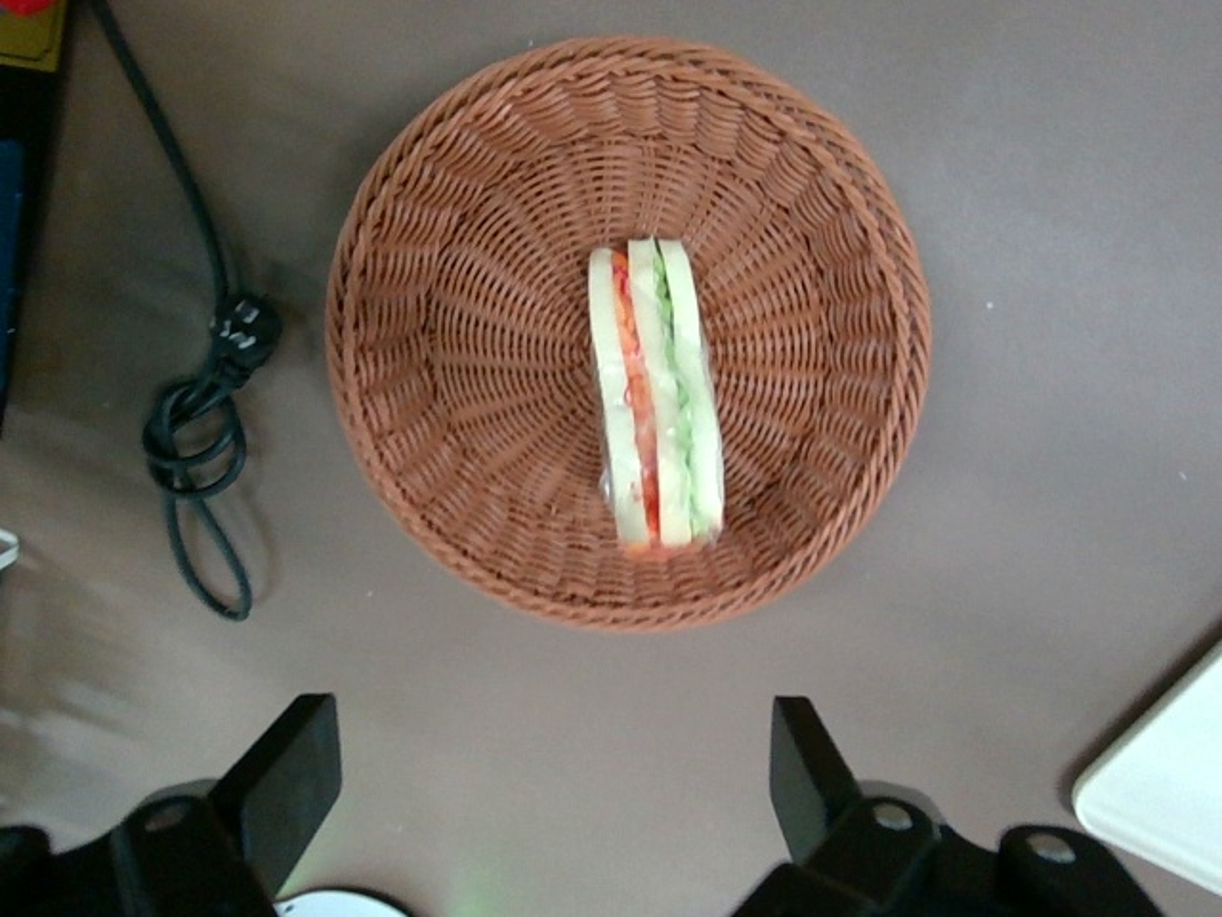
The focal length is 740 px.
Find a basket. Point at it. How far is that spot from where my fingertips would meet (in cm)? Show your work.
Where the fingertips would meet: pixel (561, 706), depth ~ 16.3 cm
Basket: pixel (411, 285), depth ~ 38.9 cm
Ahead = object depth - fingertip depth = 38.9 - 16.3 = 22.6 cm
Right of the fingertips ~ -9.6 cm
Down from the fingertips ~ -14.9 cm
Straight-line distance = sqrt(ahead**2 + right**2 + down**2) = sqrt(22.6**2 + (-9.6)**2 + (-14.9)**2) = 28.7 cm
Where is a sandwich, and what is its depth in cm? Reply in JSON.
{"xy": [655, 394], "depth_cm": 32.6}
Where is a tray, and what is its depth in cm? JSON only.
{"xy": [1163, 782], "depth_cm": 47.7}
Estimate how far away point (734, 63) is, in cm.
30.6
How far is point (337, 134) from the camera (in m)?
0.38
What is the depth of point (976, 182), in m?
0.36
